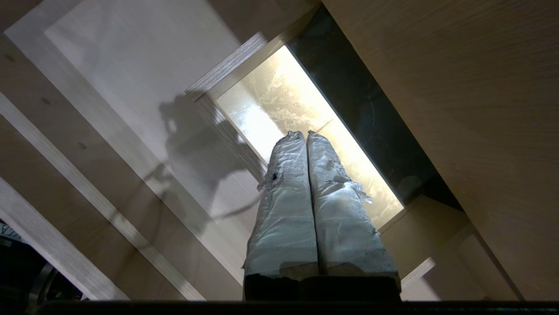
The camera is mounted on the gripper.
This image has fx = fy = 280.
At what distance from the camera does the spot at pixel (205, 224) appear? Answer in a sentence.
In this image, the depth of the spot at pixel (205, 224) is roughly 51.1 centimeters.
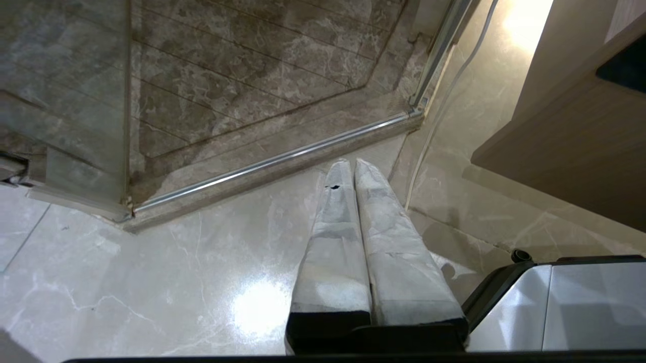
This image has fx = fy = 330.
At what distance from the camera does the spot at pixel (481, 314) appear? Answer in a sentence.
In this image, the depth of the spot at pixel (481, 314) is roughly 29.2 centimeters.
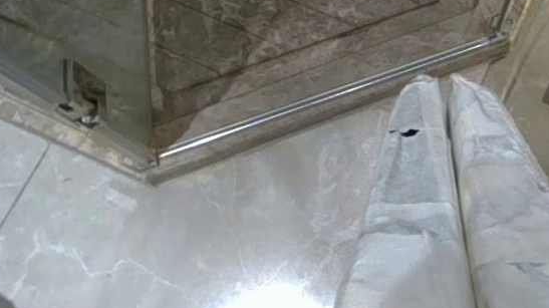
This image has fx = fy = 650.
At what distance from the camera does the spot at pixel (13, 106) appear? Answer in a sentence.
In this image, the depth of the spot at pixel (13, 106) is roughly 87.2 centimeters.
